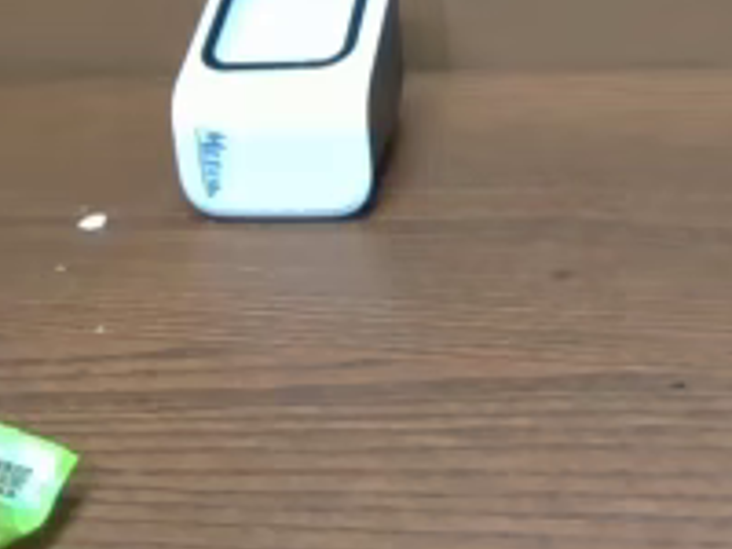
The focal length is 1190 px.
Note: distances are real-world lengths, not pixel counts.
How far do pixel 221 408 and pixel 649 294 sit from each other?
0.164m

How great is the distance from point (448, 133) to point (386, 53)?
64 millimetres

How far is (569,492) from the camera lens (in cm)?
37.0

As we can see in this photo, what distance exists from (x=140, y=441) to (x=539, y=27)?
330mm

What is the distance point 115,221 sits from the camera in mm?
555

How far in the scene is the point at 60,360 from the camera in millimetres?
467

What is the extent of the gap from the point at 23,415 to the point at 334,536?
13.8 centimetres

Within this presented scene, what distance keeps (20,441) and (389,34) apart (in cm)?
26.0

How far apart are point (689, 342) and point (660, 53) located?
9.57 inches

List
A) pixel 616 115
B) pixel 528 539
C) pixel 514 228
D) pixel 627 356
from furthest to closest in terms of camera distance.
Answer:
pixel 616 115, pixel 514 228, pixel 627 356, pixel 528 539

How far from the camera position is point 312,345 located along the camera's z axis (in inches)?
17.76

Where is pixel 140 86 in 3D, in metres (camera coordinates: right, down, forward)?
(-0.132, -0.112, 0.696)

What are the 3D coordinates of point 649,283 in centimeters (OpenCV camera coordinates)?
(10.9, 0.3, 45.7)

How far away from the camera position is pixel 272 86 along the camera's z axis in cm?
50.9

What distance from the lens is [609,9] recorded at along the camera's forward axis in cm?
61.2

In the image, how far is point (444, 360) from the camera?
434 millimetres

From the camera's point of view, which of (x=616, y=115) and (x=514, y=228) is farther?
(x=616, y=115)

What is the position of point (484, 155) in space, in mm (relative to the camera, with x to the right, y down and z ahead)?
(57, -57, 563)

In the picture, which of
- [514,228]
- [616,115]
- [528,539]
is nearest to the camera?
[528,539]

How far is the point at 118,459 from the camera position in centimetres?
41.1

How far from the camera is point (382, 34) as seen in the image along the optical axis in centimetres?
53.1

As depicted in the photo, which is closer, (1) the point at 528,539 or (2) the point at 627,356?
(1) the point at 528,539

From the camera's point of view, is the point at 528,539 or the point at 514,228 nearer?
the point at 528,539
